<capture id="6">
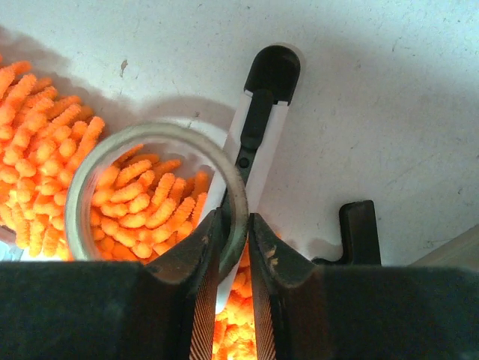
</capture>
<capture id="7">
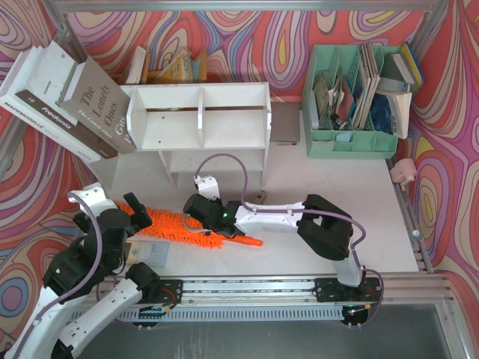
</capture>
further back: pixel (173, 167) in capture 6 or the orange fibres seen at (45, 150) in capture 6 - pixel (173, 167) in capture 6
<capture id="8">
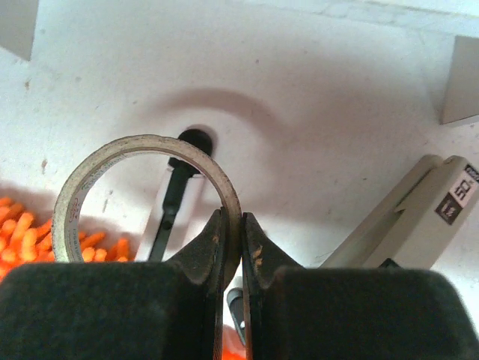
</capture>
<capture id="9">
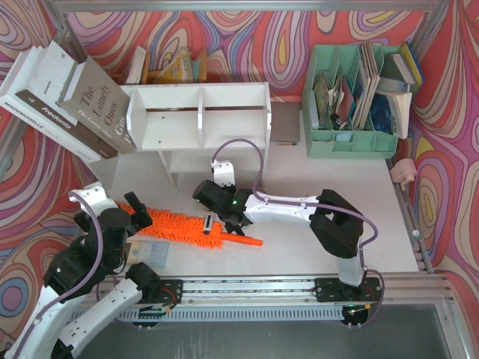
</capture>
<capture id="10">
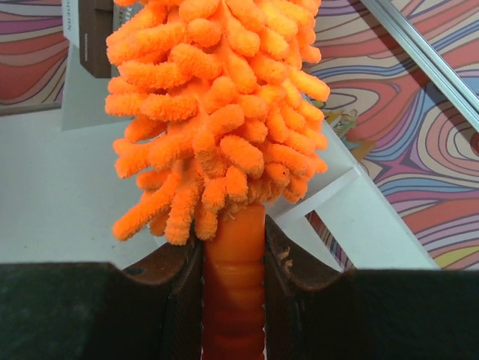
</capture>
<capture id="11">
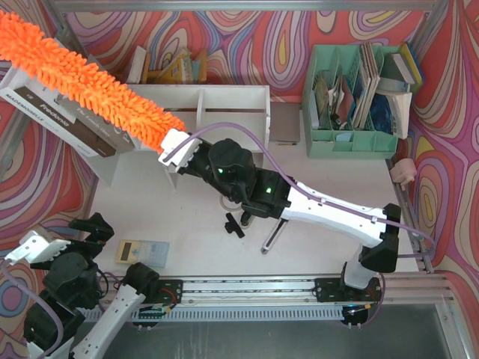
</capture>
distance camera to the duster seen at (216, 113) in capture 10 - 9 centimetres
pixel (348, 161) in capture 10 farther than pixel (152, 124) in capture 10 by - 24 centimetres
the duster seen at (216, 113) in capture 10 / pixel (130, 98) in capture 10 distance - 3 centimetres
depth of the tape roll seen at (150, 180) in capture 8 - 22 centimetres
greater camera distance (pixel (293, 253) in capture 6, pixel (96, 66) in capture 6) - pixel (96, 66) in capture 6
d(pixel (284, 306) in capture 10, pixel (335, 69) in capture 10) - 67 centimetres
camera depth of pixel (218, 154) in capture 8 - 22 centimetres
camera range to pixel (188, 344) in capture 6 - 6 centimetres
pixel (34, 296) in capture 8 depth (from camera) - 3 centimetres
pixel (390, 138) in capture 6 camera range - 17 centimetres
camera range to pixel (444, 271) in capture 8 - 21 centimetres
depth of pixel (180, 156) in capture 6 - 19 centimetres
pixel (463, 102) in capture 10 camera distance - 48 centimetres
